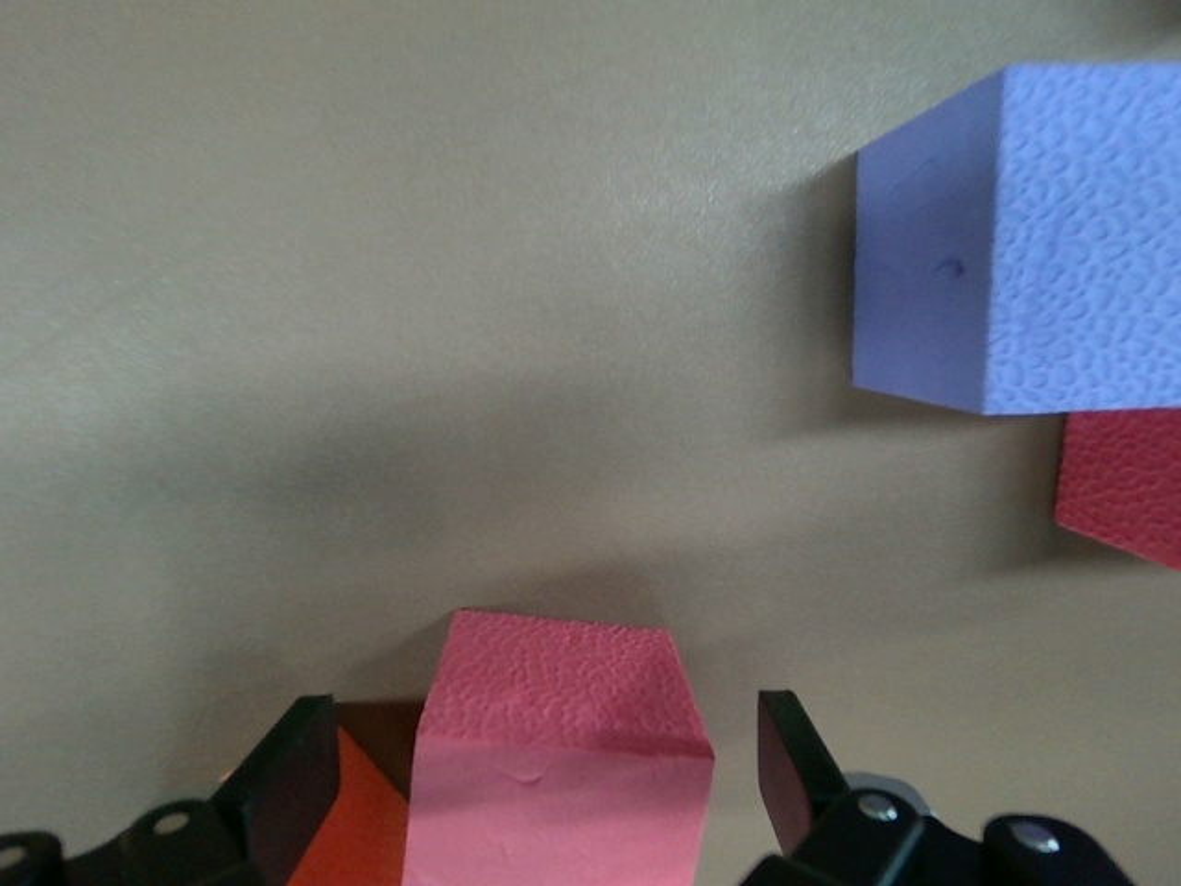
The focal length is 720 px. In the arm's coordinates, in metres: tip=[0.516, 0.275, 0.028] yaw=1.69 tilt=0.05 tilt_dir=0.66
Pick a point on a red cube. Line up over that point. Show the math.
Red cube: pixel (552, 765)
Going straight down, the gripper lands at: (548, 705)
Gap right in the image ~ 0.001 m
Gap up in the image ~ 0.003 m
Image right, in the arm's axes = (cos(yaw), sin(yaw)) = (cos(1.69), sin(1.69)) = (-0.119, 0.993)
Image up, in the arm's axes = (-sin(yaw), cos(yaw)) = (-0.993, -0.119)
Move = gap right * image right + gap up * image up = 0.001 * (-0.119, 0.993) + 0.003 * (-0.993, -0.119) = (-0.003, 0.001) m
New position = tip + move = (0.516, 0.275) + (-0.003, 0.001) = (0.513, 0.276) m
Length of the move = sqrt((-0.003)**2 + 0.001**2) = 0.003 m
Lined up already (within 0.02 m)? 0.003 < 0.02, so yes
